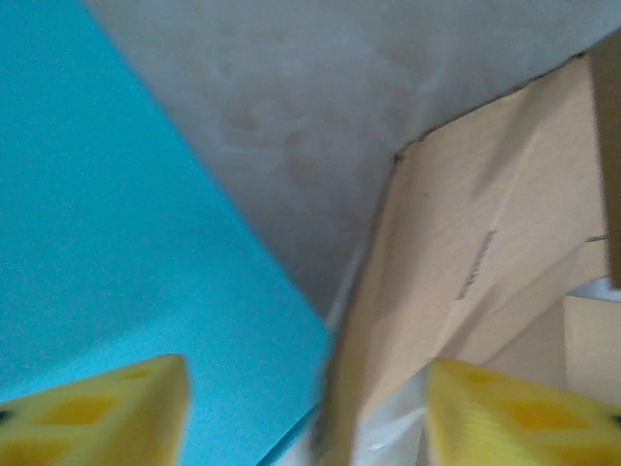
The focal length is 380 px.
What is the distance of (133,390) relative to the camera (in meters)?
0.071

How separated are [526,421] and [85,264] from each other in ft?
0.415

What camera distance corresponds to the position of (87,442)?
0.183 feet

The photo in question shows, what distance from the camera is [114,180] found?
0.122m

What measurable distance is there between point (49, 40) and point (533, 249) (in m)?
0.261

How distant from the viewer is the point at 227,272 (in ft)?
0.496

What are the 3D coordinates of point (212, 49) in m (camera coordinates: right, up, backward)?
(-0.031, 0.064, -0.129)

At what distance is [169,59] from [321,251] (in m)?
0.093

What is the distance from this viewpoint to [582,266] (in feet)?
0.903

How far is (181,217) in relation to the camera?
136 millimetres

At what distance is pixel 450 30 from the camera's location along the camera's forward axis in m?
0.179

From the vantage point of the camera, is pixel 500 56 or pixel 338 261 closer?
pixel 338 261

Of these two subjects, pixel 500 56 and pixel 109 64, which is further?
pixel 500 56

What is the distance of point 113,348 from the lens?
5.20 inches

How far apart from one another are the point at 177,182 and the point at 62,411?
8.1 cm

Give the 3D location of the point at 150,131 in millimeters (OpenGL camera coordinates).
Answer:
(-50, 34, -124)

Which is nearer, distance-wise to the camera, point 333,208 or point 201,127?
point 201,127
